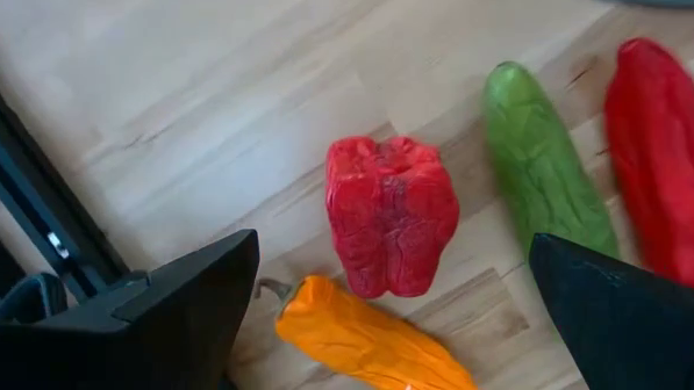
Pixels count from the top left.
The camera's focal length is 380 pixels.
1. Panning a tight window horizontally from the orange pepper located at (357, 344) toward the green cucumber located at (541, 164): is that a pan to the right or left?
right
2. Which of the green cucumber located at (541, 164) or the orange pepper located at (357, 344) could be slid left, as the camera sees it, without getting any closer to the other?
the orange pepper
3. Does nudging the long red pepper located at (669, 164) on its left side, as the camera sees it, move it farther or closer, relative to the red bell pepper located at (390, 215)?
farther
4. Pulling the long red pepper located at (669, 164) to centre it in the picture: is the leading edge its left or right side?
left
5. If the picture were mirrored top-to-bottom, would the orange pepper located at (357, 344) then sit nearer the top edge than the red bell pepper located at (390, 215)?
yes
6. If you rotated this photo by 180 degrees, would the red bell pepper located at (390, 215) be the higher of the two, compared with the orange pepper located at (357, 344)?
no
